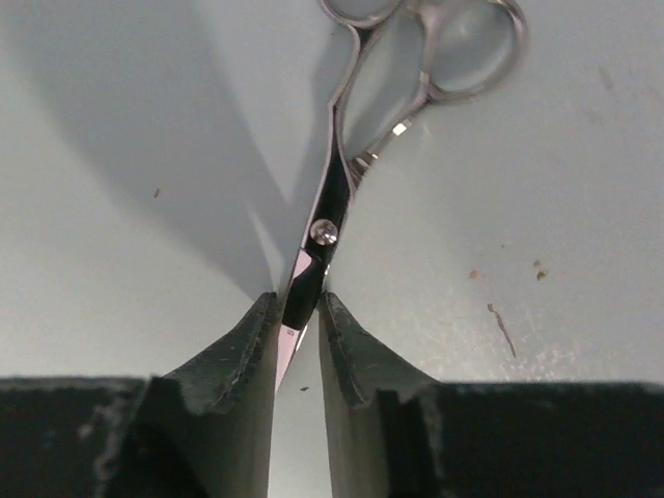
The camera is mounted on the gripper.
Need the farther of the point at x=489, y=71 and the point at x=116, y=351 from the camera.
the point at x=116, y=351
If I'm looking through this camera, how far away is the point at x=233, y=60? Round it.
approx. 0.12 m
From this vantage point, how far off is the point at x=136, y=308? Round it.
approx. 0.15 m
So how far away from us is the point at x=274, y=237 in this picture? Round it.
approx. 0.14 m
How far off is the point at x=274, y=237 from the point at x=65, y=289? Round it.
approx. 0.07 m
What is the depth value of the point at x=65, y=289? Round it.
approx. 0.14 m
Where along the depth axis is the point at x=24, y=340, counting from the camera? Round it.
approx. 0.15 m
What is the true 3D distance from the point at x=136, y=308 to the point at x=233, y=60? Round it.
approx. 0.09 m
